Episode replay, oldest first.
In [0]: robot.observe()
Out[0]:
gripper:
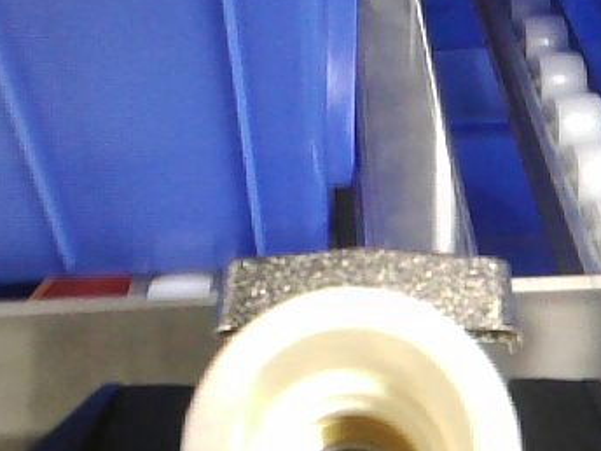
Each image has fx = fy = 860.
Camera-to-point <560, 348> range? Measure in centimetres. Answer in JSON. {"result_cm": 29}
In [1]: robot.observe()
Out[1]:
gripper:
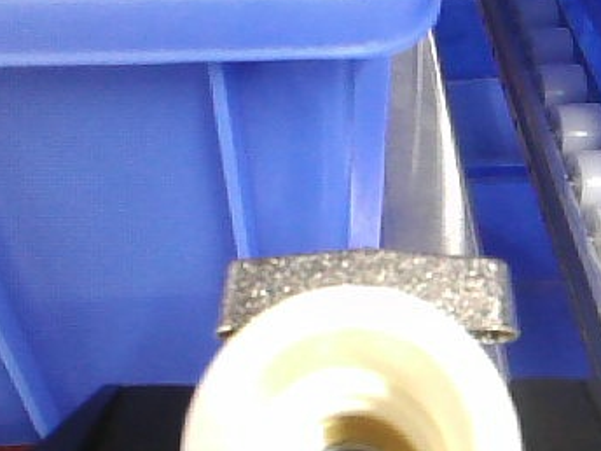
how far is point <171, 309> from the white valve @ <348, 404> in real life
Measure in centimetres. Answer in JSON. {"result_cm": 14}
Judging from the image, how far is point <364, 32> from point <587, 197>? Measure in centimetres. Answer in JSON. {"result_cm": 23}
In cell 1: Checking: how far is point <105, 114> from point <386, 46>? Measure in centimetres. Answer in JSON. {"result_cm": 6}
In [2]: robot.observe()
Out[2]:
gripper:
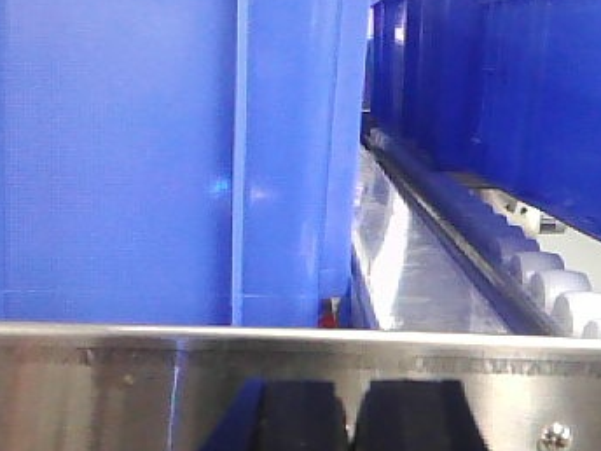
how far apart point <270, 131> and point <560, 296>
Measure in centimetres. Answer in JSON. {"result_cm": 16}
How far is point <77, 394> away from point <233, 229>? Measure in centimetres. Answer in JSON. {"result_cm": 7}
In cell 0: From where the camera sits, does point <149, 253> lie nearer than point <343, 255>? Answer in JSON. {"result": false}
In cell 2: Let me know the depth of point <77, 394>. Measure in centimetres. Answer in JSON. {"result_cm": 25}
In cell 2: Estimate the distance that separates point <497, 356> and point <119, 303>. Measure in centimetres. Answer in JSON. {"result_cm": 10}
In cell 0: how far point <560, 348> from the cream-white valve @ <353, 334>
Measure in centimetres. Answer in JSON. {"result_cm": 21}
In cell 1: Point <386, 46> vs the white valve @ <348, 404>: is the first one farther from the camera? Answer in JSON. {"result": true}
